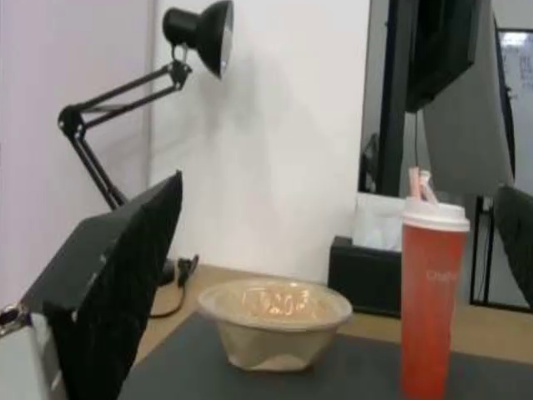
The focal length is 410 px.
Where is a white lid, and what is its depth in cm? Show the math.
Pixel: (440, 217)
Endpoints: (404, 210), (469, 221)
Span in the image = √((469 - 404)² + (221 - 210)²) = 66 px
True span ≈ 7.8 cm
Distance = focal length × true span / span in the image = 410 × 7.8 / 66 = 48.5 cm
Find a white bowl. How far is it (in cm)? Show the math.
Pixel: (277, 324)
Endpoints: (218, 325), (340, 325)
Span in the image = 340 - 218 = 122 px
True span ≈ 15.9 cm
Distance = focal length × true span / span in the image = 410 × 15.9 / 122 = 53.4 cm
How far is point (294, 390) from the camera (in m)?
0.511
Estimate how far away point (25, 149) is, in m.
1.053
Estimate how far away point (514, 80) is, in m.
2.701
